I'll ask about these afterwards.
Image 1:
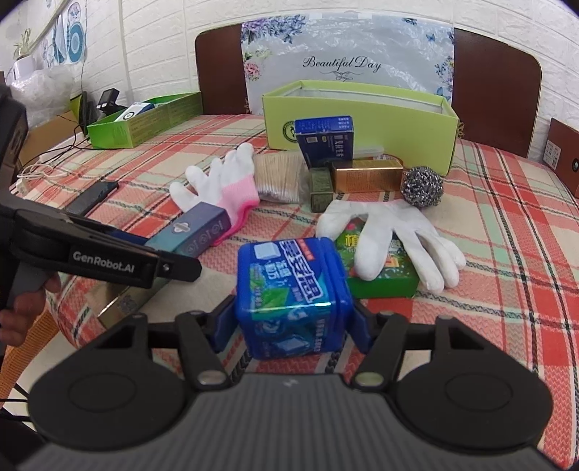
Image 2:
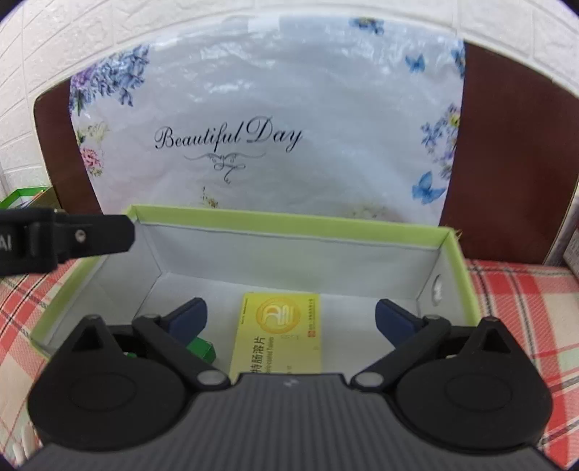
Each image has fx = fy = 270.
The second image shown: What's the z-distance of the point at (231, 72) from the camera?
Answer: About 218mm
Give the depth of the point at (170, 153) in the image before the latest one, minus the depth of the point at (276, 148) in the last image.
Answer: 190mm
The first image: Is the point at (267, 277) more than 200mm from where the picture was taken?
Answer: Nope
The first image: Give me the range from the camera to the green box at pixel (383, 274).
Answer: About 173mm
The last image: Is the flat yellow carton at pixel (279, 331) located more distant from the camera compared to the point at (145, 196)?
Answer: Nope
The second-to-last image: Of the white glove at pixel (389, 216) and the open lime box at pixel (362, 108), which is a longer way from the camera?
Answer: The open lime box
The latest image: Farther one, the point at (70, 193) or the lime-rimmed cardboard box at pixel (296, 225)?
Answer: The point at (70, 193)
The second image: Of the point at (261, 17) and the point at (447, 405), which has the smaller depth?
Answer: The point at (447, 405)
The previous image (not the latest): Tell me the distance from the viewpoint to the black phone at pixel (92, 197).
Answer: About 330mm
